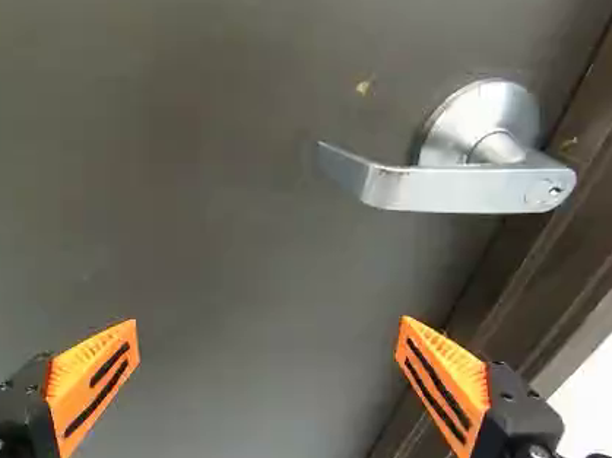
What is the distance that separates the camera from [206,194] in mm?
236

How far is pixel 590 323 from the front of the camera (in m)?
0.270

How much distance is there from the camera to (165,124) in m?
0.206

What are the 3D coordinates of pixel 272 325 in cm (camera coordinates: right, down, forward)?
(-3.3, 9.0, 31.9)

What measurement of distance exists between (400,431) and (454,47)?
0.431m

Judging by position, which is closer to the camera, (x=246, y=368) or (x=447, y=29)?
(x=447, y=29)

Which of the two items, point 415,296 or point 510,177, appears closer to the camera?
point 510,177

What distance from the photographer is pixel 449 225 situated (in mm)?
309

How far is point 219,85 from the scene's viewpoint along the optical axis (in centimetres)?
20.4

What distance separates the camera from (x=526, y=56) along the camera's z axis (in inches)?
9.72

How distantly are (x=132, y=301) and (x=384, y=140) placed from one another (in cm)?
22.7

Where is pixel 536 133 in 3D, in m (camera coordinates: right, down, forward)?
(0.158, -0.066, 0.270)

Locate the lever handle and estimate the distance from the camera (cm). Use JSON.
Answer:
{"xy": [452, 187], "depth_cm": 19.6}

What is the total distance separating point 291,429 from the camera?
16.77 inches

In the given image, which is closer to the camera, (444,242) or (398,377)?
(444,242)

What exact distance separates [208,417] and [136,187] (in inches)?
11.19

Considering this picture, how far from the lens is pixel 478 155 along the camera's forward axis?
9.76 inches

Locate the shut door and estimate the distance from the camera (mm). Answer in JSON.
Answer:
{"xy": [145, 175], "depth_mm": 218}

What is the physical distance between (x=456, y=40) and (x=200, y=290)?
24.5 centimetres
